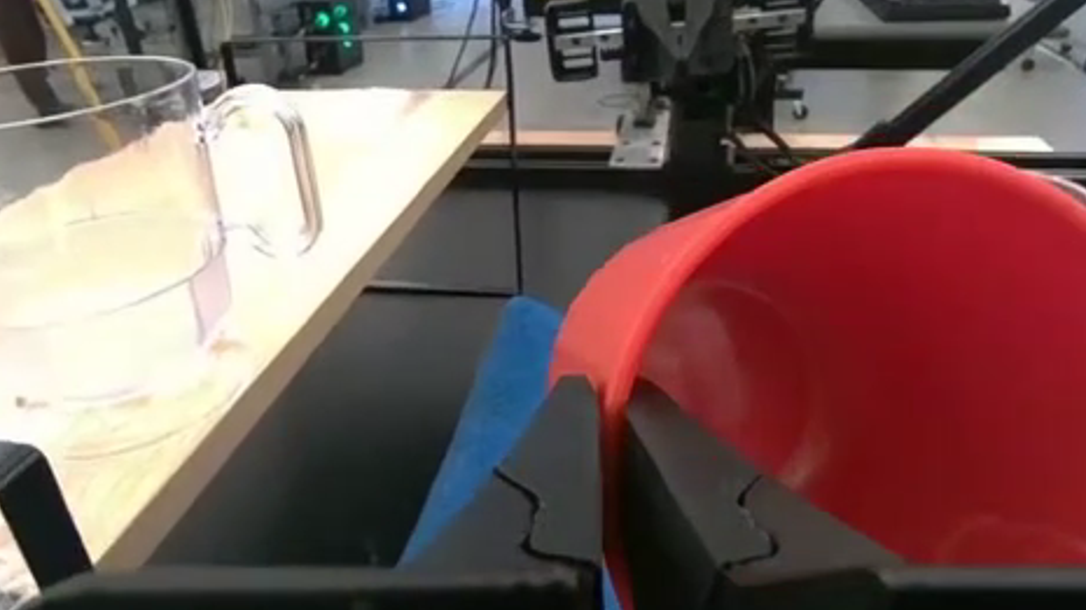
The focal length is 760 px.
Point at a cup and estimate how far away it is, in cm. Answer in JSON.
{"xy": [50, 211], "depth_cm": 15.9}
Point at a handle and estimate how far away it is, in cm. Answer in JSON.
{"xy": [246, 104], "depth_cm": 19.2}
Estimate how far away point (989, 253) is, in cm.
12.2
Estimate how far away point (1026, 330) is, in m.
0.124
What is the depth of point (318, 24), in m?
5.140
